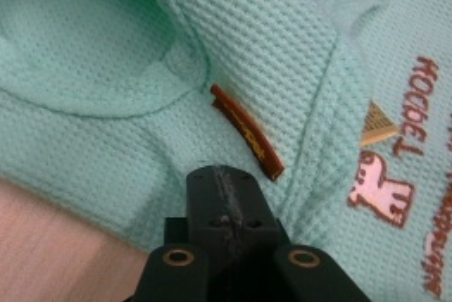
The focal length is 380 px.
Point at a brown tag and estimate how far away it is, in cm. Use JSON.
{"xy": [233, 111], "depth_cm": 10.0}
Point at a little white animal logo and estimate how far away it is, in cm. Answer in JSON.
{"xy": [382, 194], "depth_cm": 12.4}
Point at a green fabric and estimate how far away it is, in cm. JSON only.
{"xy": [38, 71], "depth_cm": 12.1}
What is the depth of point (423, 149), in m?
0.129
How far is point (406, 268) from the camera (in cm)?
11.8
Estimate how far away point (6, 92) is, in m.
0.117
